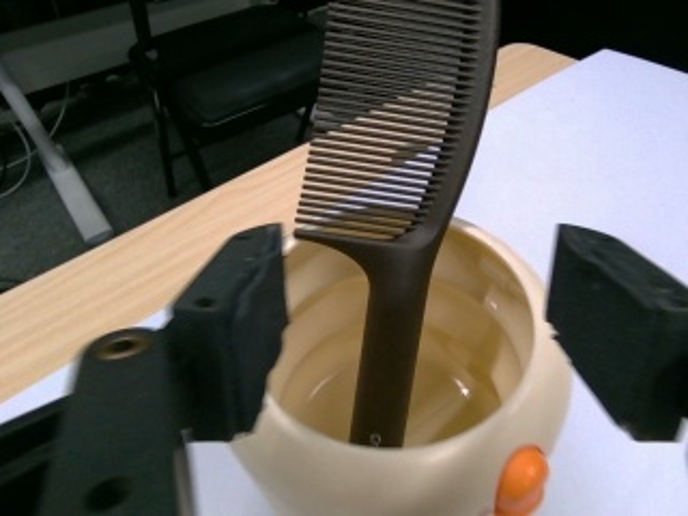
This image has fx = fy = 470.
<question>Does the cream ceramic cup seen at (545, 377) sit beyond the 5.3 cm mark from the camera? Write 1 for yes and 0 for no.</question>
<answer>1</answer>
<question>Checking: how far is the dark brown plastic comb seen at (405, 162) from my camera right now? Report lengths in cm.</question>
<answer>roughly 12.0 cm</answer>
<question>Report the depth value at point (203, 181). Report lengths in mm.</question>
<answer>roughly 966 mm</answer>
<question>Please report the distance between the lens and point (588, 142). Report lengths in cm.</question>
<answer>roughly 33.8 cm</answer>
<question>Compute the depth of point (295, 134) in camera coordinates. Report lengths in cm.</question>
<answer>roughly 152.6 cm</answer>
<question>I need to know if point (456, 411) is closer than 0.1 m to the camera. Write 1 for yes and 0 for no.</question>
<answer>0</answer>
